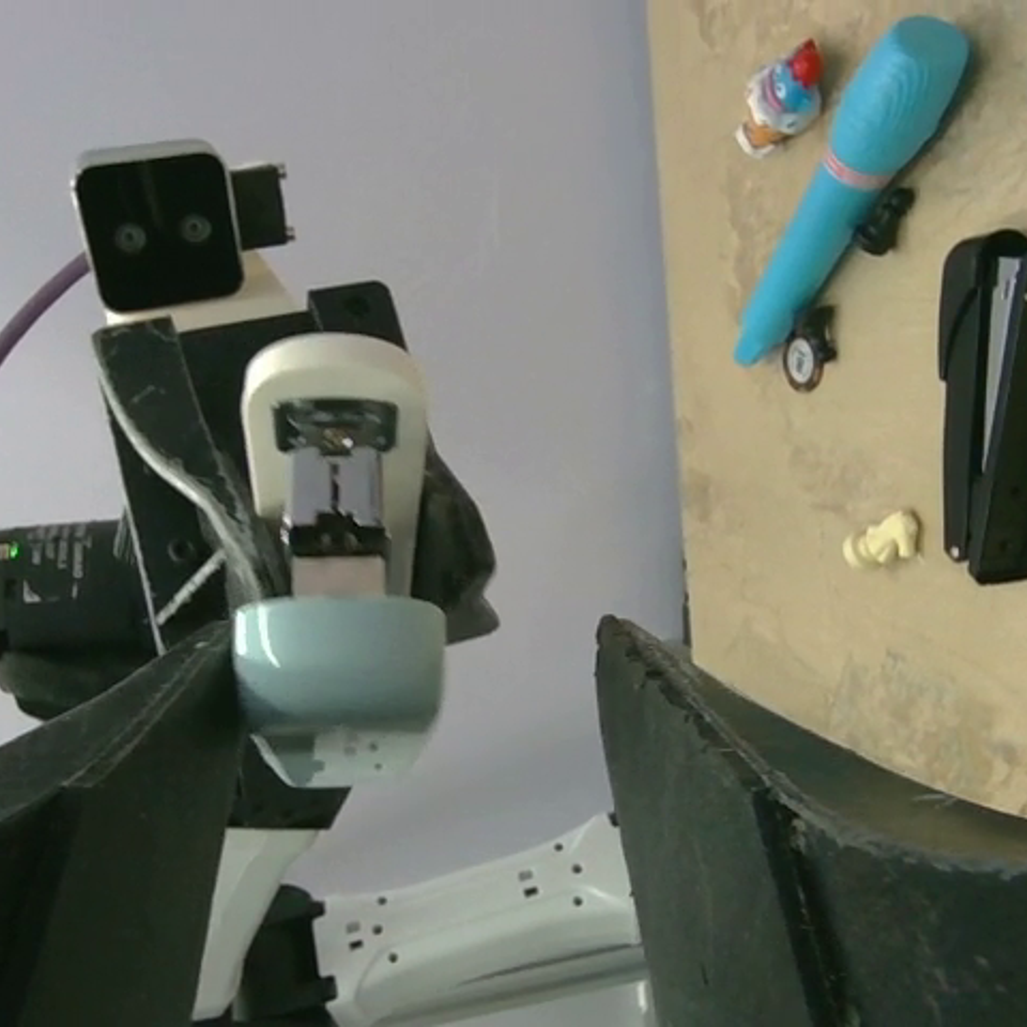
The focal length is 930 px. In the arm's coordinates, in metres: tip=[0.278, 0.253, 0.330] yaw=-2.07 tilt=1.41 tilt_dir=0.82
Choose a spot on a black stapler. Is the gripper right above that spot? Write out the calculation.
Black stapler: pixel (1023, 300)
Going straight down, the gripper lands: right of the picture
Offset right in the picture ≈ -0.203 m
Offset up in the picture ≈ -0.018 m
Picture right, in the arm's axes = (cos(yaw), sin(yaw)) = (cos(-2.07), sin(-2.07)) = (-0.479, -0.878)
Picture up, in the arm's axes = (-sin(yaw), cos(yaw)) = (0.878, -0.479)
Move = offset right × picture right + offset up × picture up = -0.203 × (-0.479, -0.878) + (-0.018) × (0.878, -0.479) = (0.081, 0.187) m
New position = tip + move = (0.278, 0.253) + (0.081, 0.187) = (0.359, 0.440) m
Length of the move = √(0.081² + 0.187²) = 0.204 m
Lined up (within 0.02 m)? 0.204 ≥ 0.02, so no
